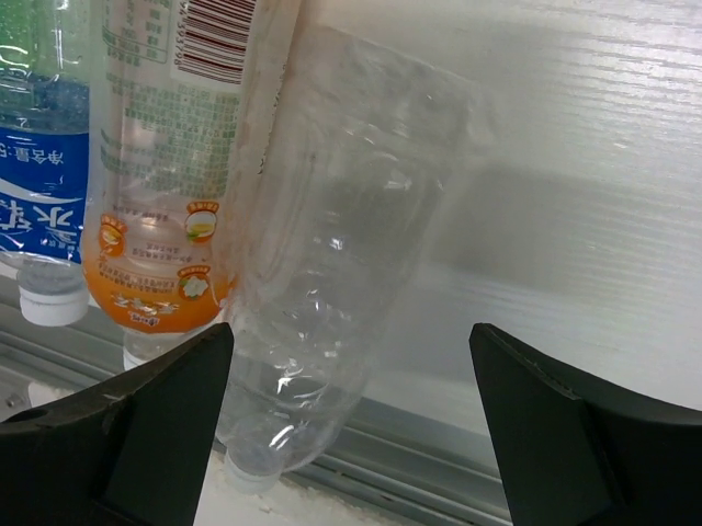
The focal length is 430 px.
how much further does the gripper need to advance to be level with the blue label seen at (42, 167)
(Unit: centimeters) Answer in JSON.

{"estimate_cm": 5.8}

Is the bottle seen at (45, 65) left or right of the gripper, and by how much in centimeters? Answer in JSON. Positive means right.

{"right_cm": -11.1}

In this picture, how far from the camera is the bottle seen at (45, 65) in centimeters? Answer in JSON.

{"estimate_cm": 15.7}

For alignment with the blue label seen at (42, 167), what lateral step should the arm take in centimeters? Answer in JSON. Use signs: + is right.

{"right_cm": -12.0}

